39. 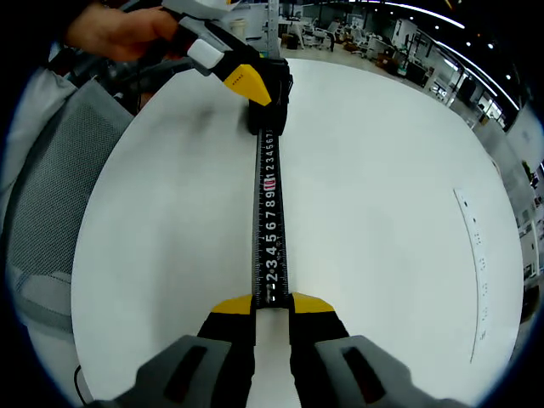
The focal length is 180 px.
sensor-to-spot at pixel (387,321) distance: 4.5 in.
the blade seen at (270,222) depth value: 5.4 in.
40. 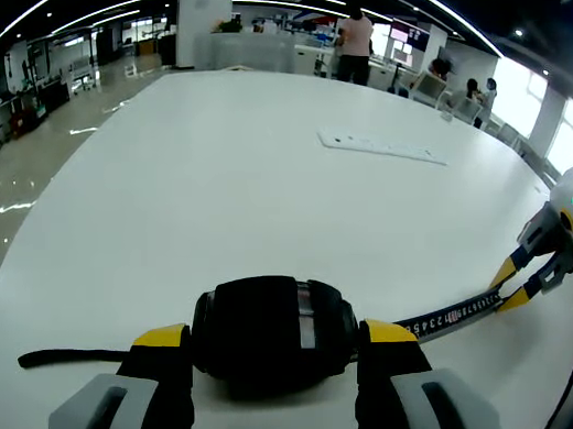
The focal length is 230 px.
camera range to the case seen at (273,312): 3.2 in.
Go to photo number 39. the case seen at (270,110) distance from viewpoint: 6.8 in.
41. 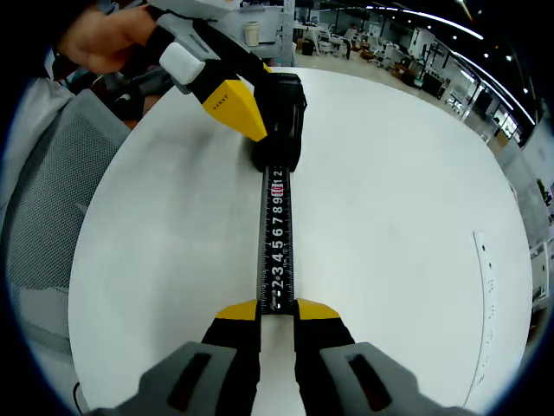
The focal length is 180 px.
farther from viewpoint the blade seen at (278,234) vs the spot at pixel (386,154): The spot at pixel (386,154).
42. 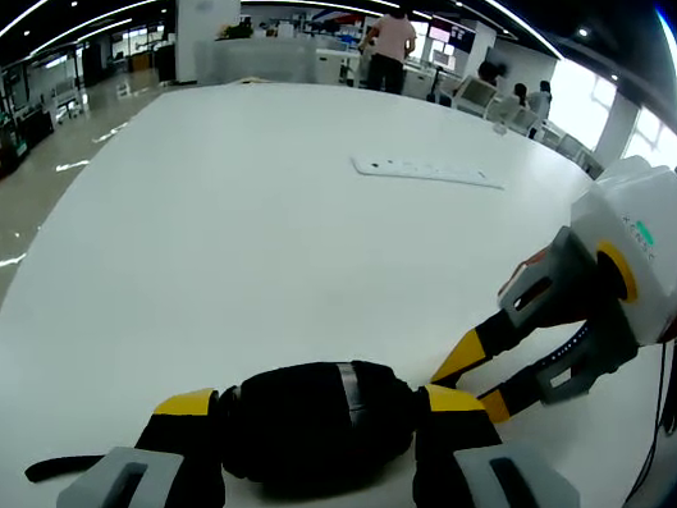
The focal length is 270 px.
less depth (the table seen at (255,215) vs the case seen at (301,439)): The case.
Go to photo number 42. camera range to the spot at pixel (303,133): 16.5 in.
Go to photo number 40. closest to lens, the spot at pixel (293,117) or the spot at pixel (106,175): The spot at pixel (106,175).
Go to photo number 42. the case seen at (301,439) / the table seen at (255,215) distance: 8.7 in.
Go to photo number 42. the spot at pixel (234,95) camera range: 22.3 in.
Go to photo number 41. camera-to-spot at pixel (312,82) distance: 12.1 in.
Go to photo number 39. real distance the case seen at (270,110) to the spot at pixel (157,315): 9.1 in.
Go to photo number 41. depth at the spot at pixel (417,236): 6.0 in.
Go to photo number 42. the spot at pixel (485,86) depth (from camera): 83.8 in.
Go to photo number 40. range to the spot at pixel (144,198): 8.9 in.
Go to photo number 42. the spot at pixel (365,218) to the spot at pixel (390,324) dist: 4.9 in.
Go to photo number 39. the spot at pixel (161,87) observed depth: 12.2 in.
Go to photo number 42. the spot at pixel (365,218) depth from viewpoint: 11.1 in.
